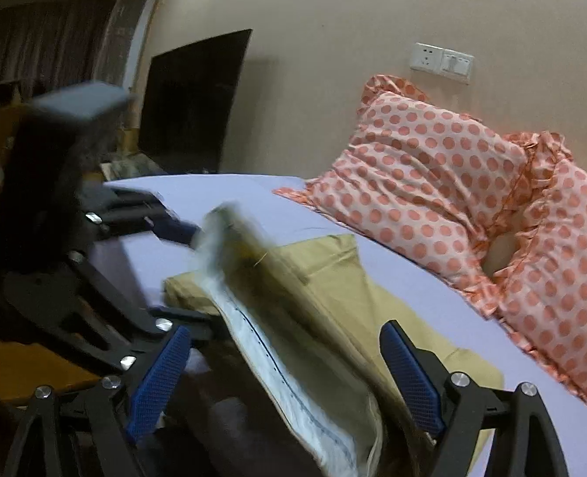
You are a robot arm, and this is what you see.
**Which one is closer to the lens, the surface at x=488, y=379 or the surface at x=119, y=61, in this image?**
The surface at x=488, y=379 sits closer.

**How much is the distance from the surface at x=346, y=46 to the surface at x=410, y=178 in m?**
Approximately 0.513 m.

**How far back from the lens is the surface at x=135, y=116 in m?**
About 2.105 m from the camera.

